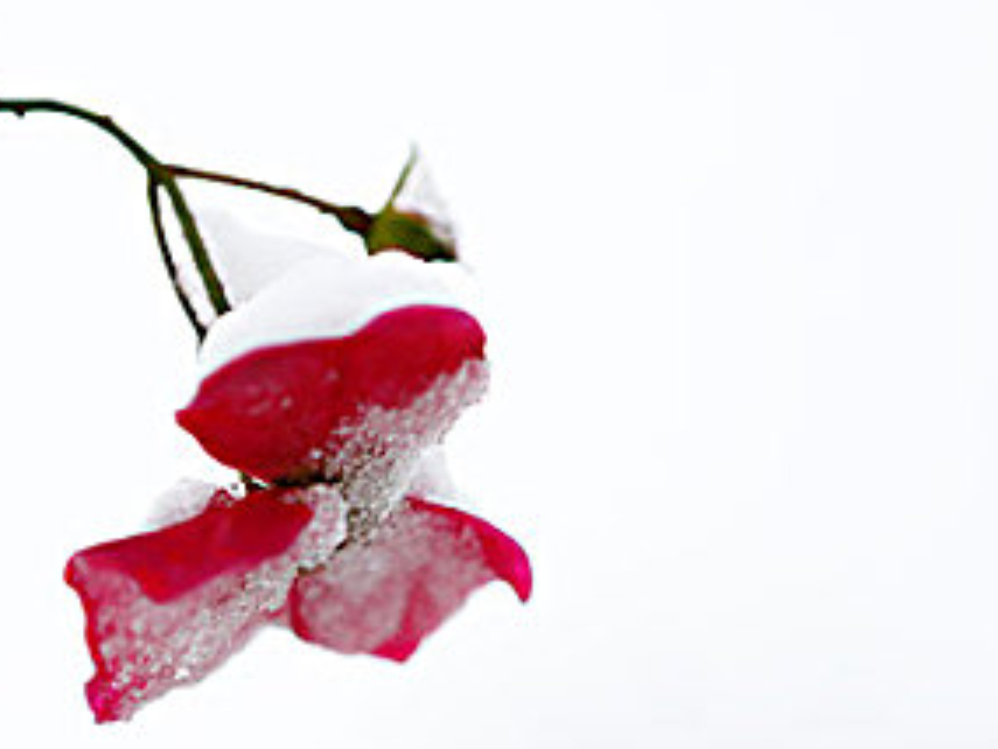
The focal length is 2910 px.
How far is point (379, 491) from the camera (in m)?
0.292
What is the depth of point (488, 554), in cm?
29.6
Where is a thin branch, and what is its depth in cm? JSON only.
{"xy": [134, 152], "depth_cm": 29.9}
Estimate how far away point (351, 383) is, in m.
0.282
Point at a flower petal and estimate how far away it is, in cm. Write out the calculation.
Location: (341, 397)
Opposite edges: (194, 435), (484, 358)
Span in the image = √((484 − 194)² + (435 − 358)²) = 300 px
Actual span ≈ 2.9 cm
Depth = focal length × actual span ÷ span in the image = 2910 × 2.9 ÷ 300 = 28.1 cm
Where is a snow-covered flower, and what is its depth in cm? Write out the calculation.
Location: (309, 484)
Opposite edges: (124, 719), (453, 267)
Span in the image = √((453 − 124)² + (719 − 267)²) = 559 px
Actual span ≈ 5.5 cm
Depth = focal length × actual span ÷ span in the image = 2910 × 5.5 ÷ 559 = 28.6 cm
